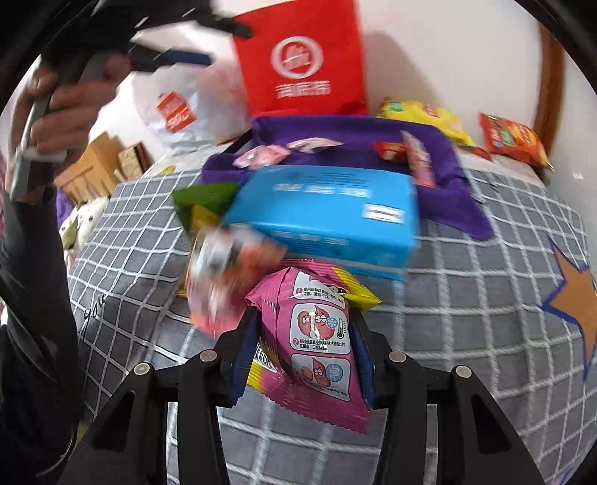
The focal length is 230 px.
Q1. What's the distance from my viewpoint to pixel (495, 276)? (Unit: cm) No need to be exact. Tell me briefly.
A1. Estimated at 16 centimeters.

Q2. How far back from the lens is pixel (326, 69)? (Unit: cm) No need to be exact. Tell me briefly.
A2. It's about 29 centimeters away.

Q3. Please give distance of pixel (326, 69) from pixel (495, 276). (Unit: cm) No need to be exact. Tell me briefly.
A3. About 38 centimeters.

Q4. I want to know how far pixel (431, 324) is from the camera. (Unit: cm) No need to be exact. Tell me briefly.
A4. 15 centimeters or so.

